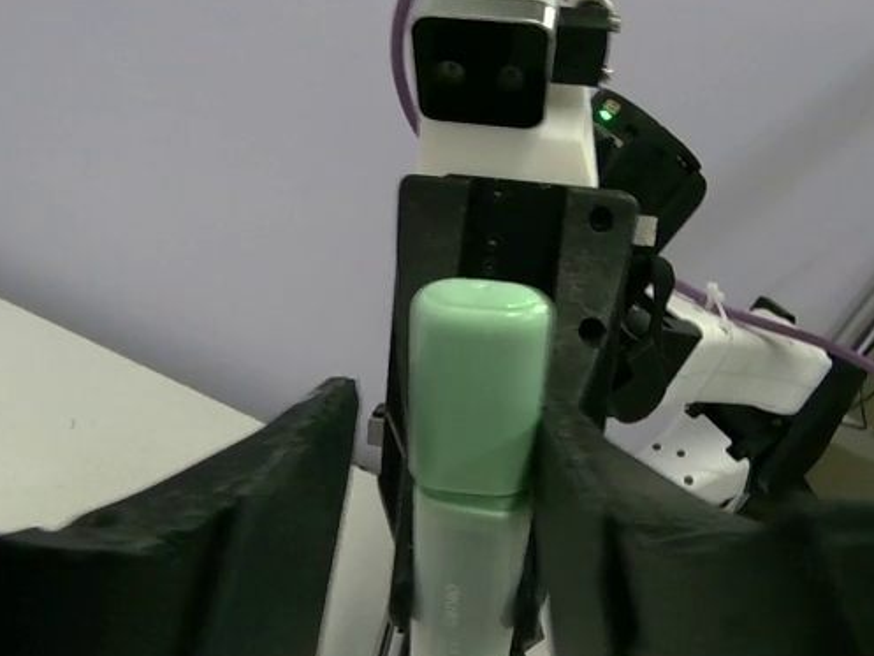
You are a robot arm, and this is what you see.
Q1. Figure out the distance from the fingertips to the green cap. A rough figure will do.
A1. ~0.03 m

